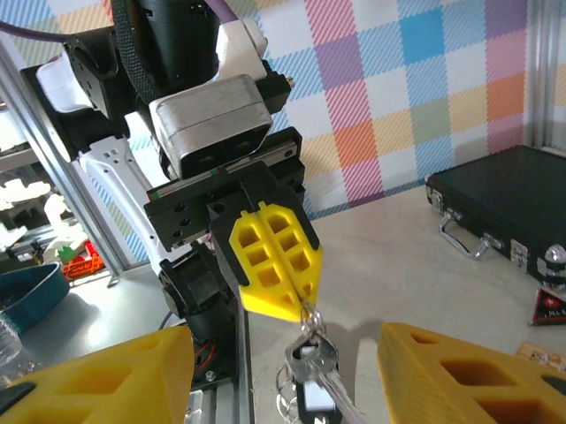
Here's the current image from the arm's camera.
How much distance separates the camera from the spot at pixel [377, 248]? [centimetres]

about 61.1 centimetres

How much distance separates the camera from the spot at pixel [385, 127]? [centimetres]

about 76.3 centimetres

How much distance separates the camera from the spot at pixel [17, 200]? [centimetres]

about 106.6 centimetres

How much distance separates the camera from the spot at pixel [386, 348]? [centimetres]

about 8.6 centimetres

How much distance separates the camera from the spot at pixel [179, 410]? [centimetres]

about 8.2 centimetres

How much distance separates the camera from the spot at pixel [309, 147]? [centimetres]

about 76.2 centimetres

